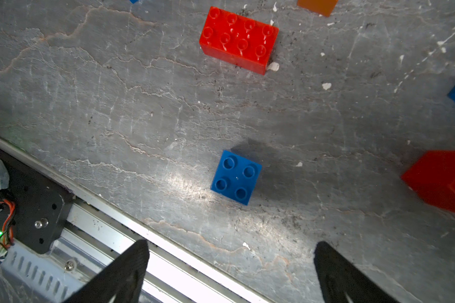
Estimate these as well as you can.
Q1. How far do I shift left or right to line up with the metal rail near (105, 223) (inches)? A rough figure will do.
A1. left 6 in

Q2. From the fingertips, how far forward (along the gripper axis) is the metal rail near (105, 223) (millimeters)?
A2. approx. 72 mm

